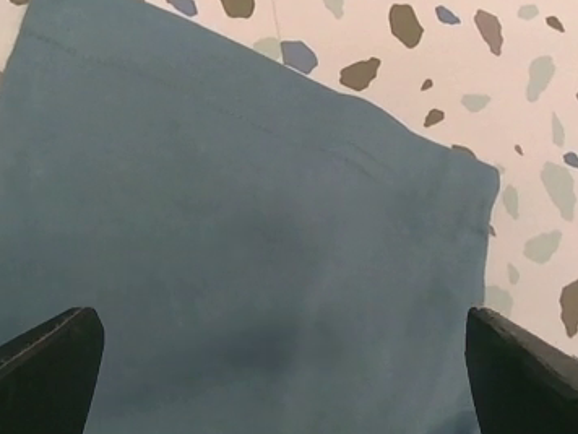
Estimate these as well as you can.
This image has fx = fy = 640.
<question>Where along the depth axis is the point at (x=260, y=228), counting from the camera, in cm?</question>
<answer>Around 23.0 cm.</answer>
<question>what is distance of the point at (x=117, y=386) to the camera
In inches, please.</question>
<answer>Close to 8.3 in.</answer>
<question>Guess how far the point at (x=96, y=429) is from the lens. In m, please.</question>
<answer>I'd say 0.207 m.</answer>
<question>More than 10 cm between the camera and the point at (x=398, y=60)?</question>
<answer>Yes</answer>
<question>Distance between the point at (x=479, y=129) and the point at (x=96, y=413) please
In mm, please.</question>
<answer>The distance is about 182 mm.</answer>
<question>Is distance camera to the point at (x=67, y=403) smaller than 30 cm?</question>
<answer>Yes</answer>
